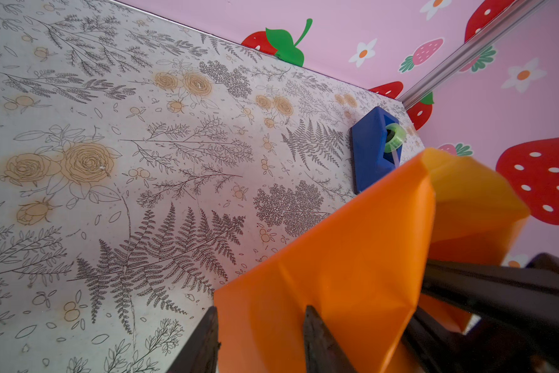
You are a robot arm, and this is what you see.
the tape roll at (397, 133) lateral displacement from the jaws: 0.235 metres to the right
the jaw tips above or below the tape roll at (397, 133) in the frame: below
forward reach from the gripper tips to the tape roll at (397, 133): 0.300 metres
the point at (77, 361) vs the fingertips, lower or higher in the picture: lower
